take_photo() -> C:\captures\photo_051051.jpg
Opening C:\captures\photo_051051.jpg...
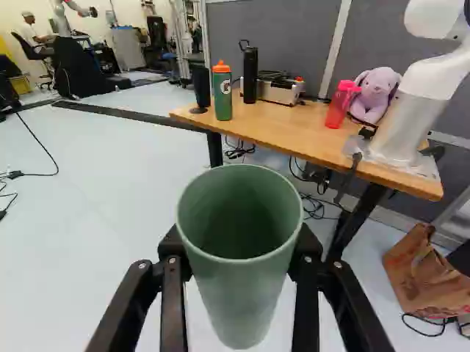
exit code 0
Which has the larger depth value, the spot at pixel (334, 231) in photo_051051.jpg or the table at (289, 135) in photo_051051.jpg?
The spot at pixel (334, 231) in photo_051051.jpg
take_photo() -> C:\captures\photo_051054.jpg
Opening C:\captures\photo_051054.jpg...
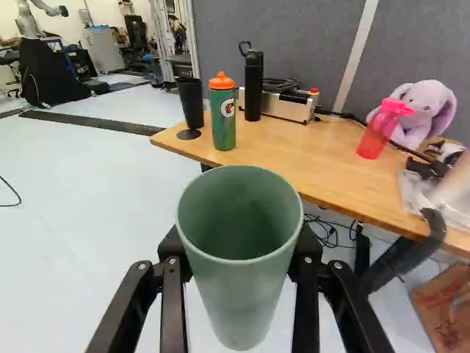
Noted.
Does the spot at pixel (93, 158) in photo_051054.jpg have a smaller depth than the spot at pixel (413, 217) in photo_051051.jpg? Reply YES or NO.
NO
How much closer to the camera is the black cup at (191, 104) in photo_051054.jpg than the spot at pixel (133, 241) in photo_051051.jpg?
0.414 metres
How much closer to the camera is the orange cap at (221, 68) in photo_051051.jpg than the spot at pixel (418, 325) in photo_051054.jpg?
0.120 metres
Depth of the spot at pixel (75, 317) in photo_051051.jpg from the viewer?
0.731 metres
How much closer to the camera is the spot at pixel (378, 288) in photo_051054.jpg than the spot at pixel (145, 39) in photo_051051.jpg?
4.591 metres
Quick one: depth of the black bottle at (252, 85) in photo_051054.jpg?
0.666 metres
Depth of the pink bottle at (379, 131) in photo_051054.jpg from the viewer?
0.494 metres
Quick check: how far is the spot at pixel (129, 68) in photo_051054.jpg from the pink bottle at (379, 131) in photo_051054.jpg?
6.920 metres
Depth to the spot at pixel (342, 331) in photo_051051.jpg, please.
0.098 metres
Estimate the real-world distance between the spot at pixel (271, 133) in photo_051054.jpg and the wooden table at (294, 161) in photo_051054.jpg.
0.196 metres
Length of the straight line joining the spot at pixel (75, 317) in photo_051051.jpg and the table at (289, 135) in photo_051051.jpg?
1.189 metres
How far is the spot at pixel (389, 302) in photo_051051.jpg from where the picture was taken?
0.831 metres
